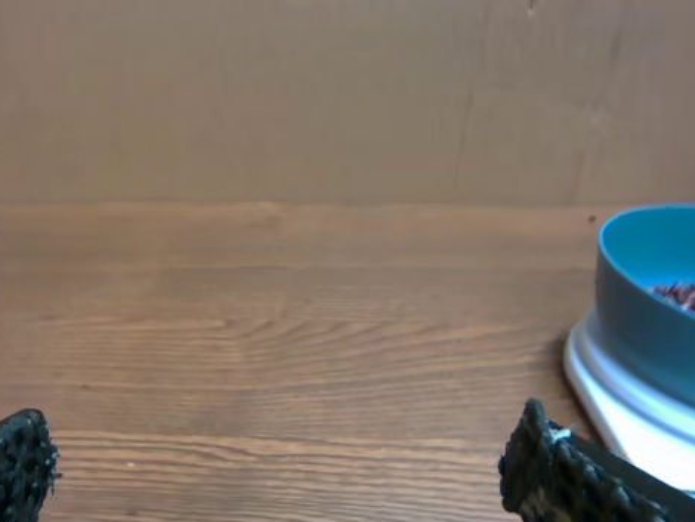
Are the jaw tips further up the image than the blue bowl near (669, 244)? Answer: nope
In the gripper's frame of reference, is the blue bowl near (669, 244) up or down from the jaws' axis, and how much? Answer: down 6 cm
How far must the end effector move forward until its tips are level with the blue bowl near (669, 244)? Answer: 24 cm
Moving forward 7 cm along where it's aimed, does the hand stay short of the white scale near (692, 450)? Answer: yep
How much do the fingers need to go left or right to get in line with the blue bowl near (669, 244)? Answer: right 27 cm
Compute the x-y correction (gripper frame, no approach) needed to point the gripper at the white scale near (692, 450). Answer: right 22 cm and down 13 cm
